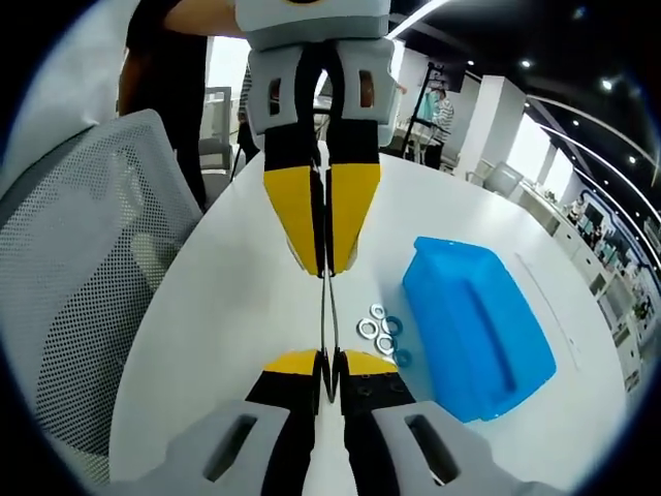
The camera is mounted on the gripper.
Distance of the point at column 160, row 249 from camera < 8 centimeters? No.
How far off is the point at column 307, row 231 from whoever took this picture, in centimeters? 8.7 centimeters.
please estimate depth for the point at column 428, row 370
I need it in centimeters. 14.7 centimeters.
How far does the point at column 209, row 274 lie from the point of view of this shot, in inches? 7.0 inches.
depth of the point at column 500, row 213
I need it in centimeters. 53.2 centimeters.
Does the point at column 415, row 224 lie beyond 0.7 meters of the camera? No.
